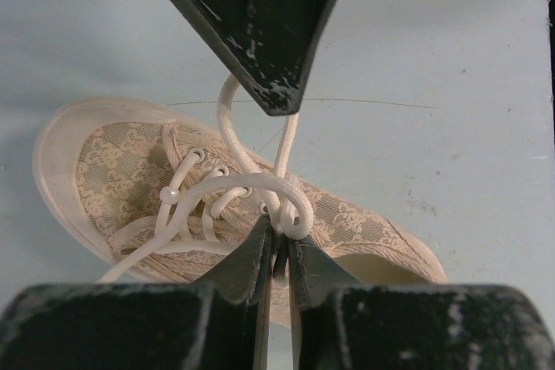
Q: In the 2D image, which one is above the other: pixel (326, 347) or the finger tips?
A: The finger tips
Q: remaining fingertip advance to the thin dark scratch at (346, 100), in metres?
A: 0.116 metres
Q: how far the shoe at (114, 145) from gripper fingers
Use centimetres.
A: 10.1 centimetres
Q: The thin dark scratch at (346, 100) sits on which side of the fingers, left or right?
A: Right
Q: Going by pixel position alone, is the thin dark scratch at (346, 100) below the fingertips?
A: No
